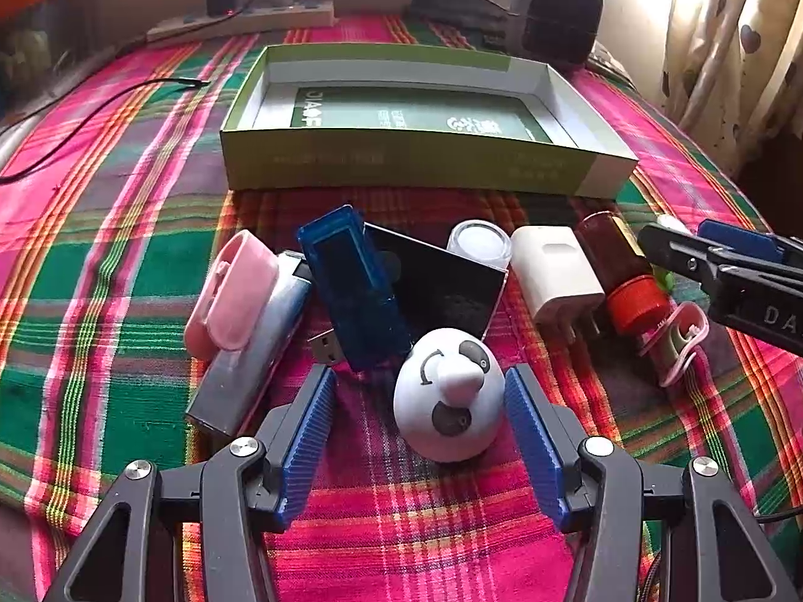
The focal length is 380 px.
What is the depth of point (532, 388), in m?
0.10
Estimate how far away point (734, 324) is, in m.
0.10
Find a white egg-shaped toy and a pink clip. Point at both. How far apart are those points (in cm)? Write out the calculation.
White egg-shaped toy: at (449, 383), depth ~ 10.5 cm
Pink clip: at (240, 282), depth ~ 12.1 cm
Offset in the image plane ~ 7.5 cm
Depth offset = 12.1 - 10.5 = 1.6 cm
Total distance = sqrt(offset in the image plane**2 + depth offset**2) = sqrt(7.5**2 + 1.6**2) = 7.7 cm
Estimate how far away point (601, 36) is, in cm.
54.8
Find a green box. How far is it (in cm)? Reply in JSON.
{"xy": [319, 113], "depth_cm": 23.5}
